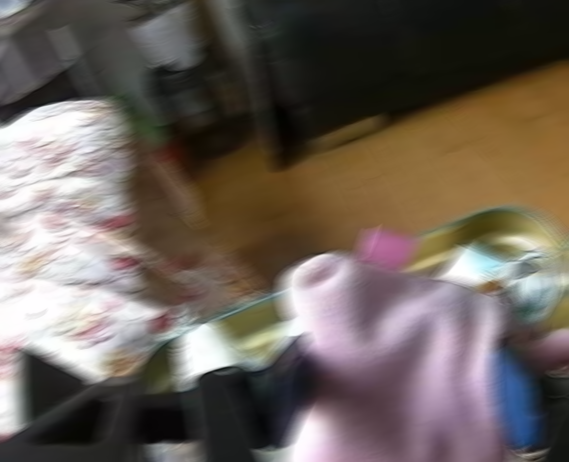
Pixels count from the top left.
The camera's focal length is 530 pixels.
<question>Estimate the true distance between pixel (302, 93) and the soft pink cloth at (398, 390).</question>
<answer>Going straight from pixel (302, 93) to the soft pink cloth at (398, 390) covers 0.954 m.</answer>
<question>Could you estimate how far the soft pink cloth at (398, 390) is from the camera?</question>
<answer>From the viewpoint of this photo, the soft pink cloth at (398, 390) is 0.119 m away.</answer>
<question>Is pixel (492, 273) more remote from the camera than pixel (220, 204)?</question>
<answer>No.</answer>
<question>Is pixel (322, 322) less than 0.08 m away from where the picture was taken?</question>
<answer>No.</answer>
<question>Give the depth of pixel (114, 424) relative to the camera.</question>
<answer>Along the camera's viewing axis, pixel (114, 424) is 0.079 m out.</answer>
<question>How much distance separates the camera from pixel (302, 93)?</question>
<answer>Looking through the camera, pixel (302, 93) is about 1.023 m away.</answer>
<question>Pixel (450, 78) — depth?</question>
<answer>The photo places pixel (450, 78) at a depth of 1.065 m.</answer>
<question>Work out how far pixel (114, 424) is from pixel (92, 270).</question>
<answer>The straight-line distance between pixel (114, 424) and pixel (92, 270) is 0.421 m.</answer>
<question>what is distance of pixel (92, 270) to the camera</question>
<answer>The camera sees pixel (92, 270) at a depth of 0.471 m.</answer>
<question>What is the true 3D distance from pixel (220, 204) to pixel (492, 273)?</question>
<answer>Pixel (220, 204) and pixel (492, 273) sit about 0.897 m from each other.</answer>
